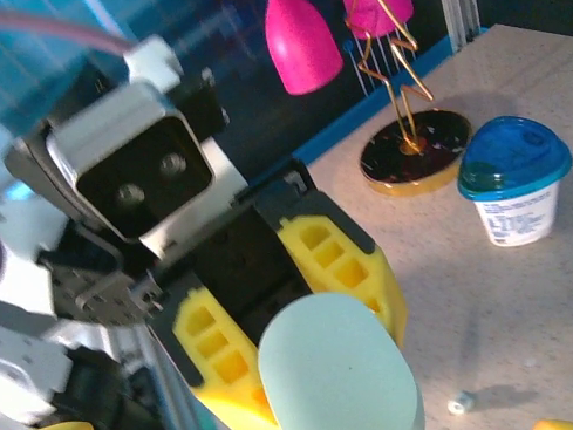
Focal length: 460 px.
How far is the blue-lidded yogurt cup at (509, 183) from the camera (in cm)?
44.5
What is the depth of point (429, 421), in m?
0.412
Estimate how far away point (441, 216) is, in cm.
55.4
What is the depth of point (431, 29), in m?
0.798
